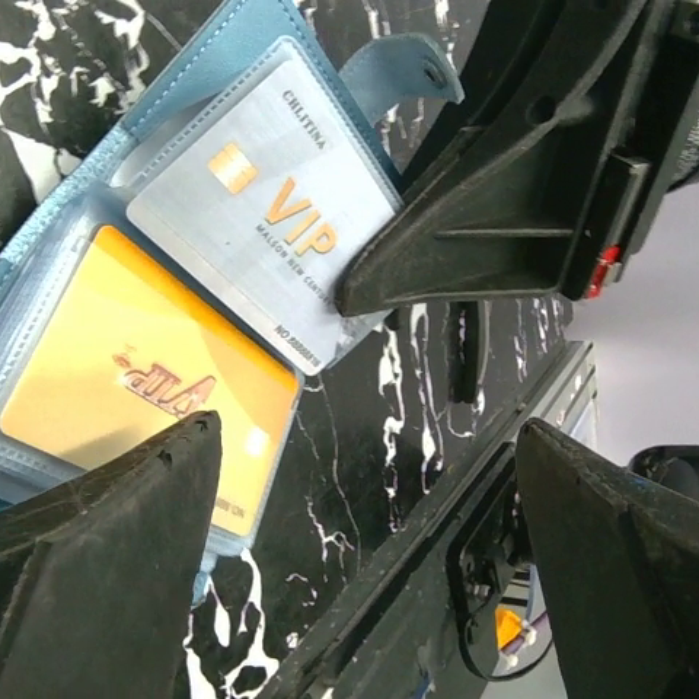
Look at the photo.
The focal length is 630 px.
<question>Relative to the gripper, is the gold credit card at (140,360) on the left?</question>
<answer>Yes.</answer>
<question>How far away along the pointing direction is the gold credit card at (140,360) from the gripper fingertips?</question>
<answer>~1.7 centimeters.</answer>
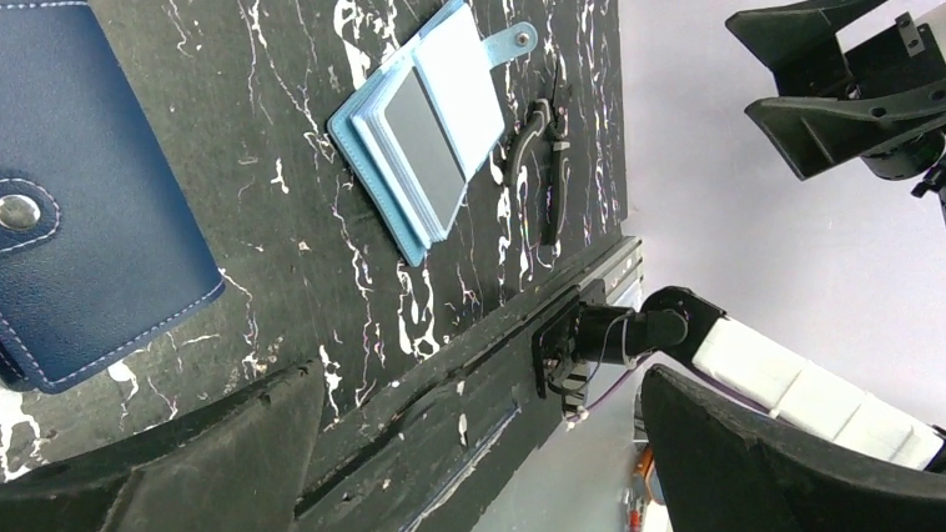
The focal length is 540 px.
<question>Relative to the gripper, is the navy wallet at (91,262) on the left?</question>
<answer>Yes.</answer>
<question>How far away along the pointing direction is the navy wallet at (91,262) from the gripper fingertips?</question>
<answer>~3.5 centimeters.</answer>
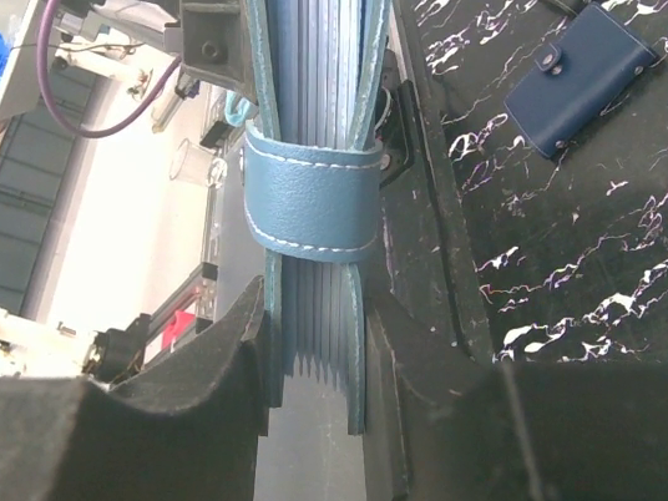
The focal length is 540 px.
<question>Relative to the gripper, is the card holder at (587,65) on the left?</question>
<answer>No.</answer>
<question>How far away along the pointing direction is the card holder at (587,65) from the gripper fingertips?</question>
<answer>~26.0 centimeters.</answer>
